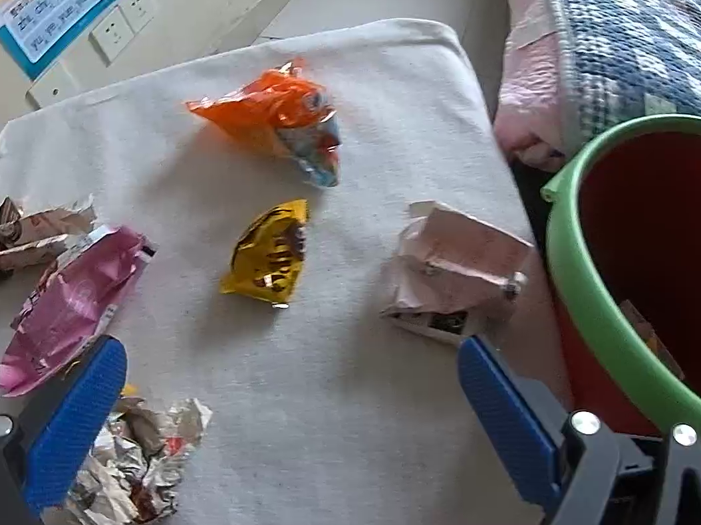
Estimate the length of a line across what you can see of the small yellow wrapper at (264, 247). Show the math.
Real span ≈ 4.2 cm
Opposite edges: (240, 238), (303, 263)
Apparent span = √((303 − 240)² + (263 − 238)²) = 68 px
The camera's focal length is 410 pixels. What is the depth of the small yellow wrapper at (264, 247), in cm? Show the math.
Depth = focal length × real span / apparent span = 410 × 4.2 / 68 = 25.3 cm
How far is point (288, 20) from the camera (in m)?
1.177
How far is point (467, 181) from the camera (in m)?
0.271
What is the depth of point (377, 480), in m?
0.188
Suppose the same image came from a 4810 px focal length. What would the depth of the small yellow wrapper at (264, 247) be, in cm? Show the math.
Depth = focal length × real span / apparent span = 4810 × 4.2 / 68 = 297.1 cm
